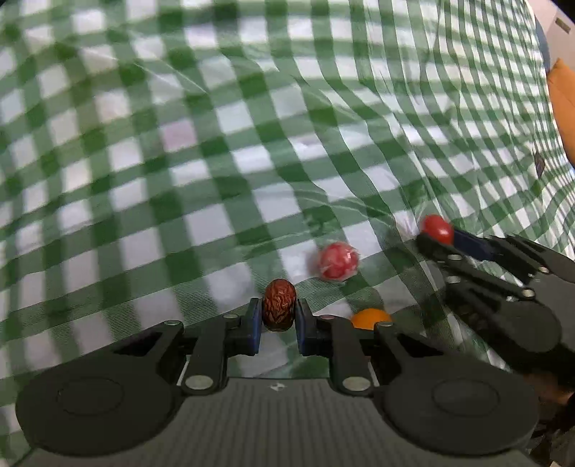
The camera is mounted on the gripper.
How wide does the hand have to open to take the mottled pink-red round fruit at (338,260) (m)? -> 0.033 m
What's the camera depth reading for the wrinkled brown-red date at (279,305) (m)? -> 0.139 m
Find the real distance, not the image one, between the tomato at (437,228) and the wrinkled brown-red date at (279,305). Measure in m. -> 0.146 m
